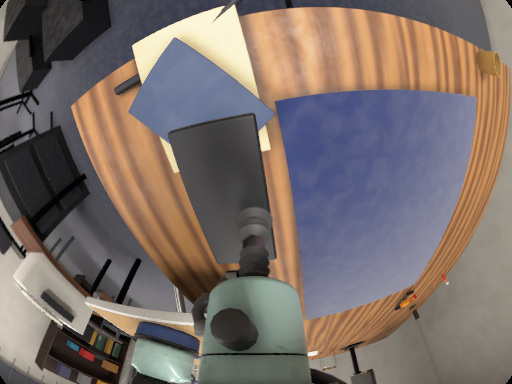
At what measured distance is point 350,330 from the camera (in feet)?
3.36

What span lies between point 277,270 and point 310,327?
2.238ft

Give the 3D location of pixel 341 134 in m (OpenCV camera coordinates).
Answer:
(0.165, -0.111, 0.330)

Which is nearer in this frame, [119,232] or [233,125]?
[233,125]

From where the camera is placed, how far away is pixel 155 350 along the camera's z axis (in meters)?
0.27

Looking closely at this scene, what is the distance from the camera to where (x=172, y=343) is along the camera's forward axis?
0.29 meters

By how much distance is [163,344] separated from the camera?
0.940 ft

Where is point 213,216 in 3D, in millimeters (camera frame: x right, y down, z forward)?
(-28, 16, 122)

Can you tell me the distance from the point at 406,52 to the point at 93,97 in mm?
700

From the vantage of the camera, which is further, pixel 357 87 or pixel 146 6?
pixel 146 6

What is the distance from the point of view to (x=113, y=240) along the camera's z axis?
1566 millimetres

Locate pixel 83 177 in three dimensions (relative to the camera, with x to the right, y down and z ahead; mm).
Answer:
(-1476, -124, 1149)

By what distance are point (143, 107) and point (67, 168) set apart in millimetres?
1538

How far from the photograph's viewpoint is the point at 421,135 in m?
0.32

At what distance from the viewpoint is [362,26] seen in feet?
0.73

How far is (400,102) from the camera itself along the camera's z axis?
28.5 centimetres

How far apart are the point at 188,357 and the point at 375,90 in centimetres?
69.5

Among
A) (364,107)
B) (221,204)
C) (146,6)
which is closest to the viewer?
(221,204)

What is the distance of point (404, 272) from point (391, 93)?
2.481 ft

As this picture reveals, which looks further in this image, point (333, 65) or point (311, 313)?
point (311, 313)

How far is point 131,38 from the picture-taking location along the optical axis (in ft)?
2.33

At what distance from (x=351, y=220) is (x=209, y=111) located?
0.41 m

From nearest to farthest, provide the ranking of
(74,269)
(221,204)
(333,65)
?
(221,204) → (333,65) → (74,269)
